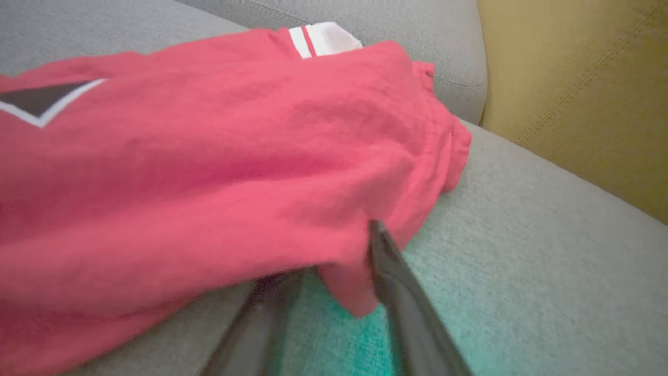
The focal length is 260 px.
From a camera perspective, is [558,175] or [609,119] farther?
[609,119]

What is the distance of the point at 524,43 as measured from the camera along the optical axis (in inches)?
15.09

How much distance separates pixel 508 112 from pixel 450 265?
374 mm

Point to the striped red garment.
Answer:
(209, 156)

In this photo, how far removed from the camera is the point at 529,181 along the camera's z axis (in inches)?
6.87

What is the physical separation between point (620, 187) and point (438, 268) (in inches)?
16.35

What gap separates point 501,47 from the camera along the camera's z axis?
17.84 inches

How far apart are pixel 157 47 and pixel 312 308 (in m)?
0.190

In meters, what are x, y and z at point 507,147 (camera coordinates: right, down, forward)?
(0.135, -0.049, 0.198)

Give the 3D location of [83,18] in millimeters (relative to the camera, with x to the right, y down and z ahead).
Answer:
(-176, -134, 167)

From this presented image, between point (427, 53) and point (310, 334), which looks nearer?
point (310, 334)

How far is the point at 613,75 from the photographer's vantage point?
0.849 feet

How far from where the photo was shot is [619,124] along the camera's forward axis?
282 millimetres

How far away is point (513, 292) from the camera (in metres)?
0.115

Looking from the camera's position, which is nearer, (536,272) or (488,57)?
(536,272)

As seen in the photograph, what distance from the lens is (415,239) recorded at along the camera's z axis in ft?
0.388

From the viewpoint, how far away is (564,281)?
0.415 feet
